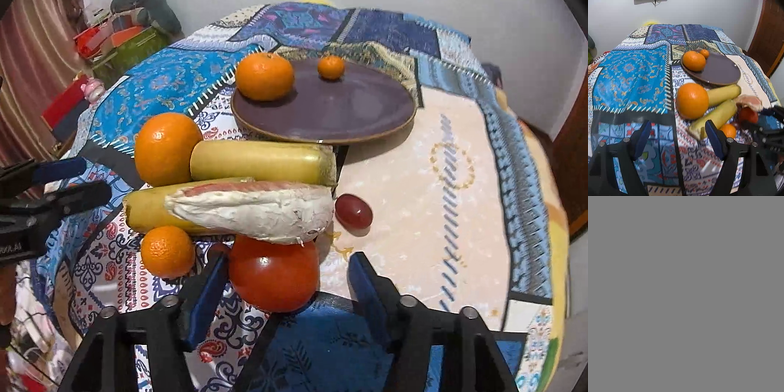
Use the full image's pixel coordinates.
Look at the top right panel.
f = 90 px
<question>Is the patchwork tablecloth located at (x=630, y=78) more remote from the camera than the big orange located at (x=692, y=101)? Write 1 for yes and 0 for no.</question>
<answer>1</answer>
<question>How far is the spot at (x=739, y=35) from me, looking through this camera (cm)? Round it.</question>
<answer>approximately 137 cm</answer>
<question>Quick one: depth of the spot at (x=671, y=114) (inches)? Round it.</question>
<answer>approximately 7 in</answer>
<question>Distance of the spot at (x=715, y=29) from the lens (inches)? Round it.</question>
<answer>approximately 19 in</answer>
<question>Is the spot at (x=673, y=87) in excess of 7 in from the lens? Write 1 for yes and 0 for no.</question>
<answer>1</answer>
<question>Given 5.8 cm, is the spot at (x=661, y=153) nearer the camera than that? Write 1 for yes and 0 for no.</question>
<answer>0</answer>
